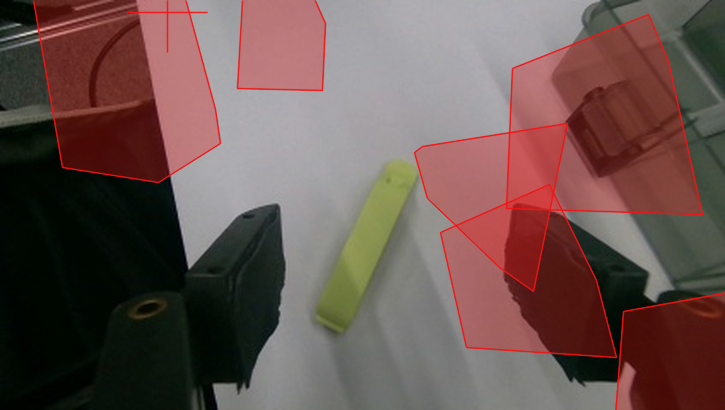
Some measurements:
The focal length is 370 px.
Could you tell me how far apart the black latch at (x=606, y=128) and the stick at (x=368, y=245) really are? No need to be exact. Around 9 cm, point to point.
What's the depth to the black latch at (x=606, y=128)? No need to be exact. Close to 13 cm.
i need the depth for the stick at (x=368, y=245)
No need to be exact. Somewhere near 13 cm.
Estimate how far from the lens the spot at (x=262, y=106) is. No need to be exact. Looks like 16 cm.
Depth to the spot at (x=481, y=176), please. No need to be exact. I'd estimate 15 cm.
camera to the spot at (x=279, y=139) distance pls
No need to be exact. Depth: 15 cm.
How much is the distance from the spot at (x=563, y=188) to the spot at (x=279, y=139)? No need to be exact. The distance is about 12 cm.
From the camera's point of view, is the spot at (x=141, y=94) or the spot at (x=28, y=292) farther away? I think the spot at (x=141, y=94).
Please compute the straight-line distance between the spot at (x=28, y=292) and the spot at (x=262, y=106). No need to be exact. About 13 cm, straight-line.
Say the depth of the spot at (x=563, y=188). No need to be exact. Roughly 15 cm.
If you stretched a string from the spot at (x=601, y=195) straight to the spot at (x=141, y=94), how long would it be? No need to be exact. It comes to 106 cm.
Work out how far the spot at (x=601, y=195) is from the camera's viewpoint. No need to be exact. Estimated at 14 cm.
